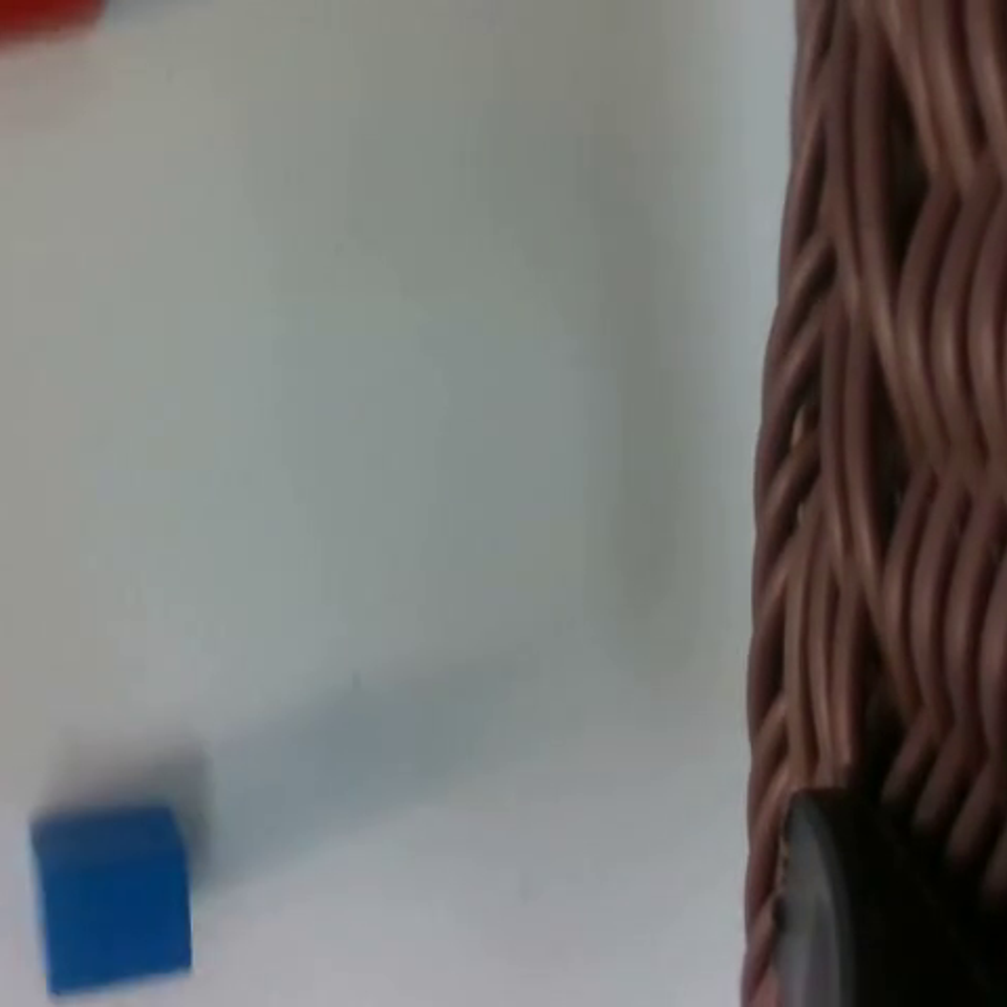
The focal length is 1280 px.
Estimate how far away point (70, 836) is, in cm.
27.2
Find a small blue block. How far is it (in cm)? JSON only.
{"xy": [114, 880], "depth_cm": 26.0}
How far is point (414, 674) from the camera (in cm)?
31.0
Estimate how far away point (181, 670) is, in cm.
29.0
